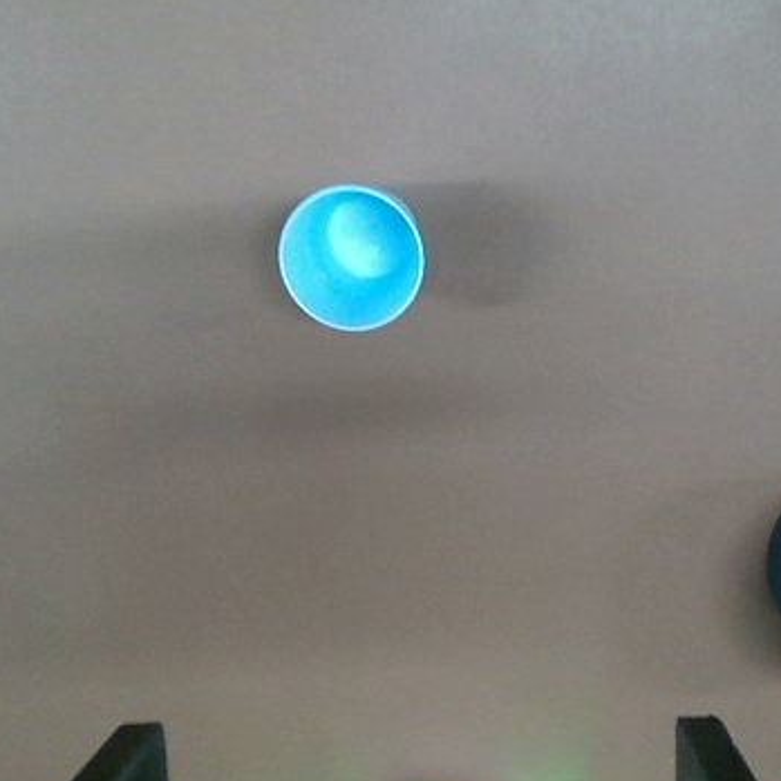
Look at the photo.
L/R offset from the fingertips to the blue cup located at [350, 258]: 0.066 meters left
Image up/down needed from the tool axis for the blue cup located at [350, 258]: Up
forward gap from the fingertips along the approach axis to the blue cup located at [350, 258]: 0.377 meters
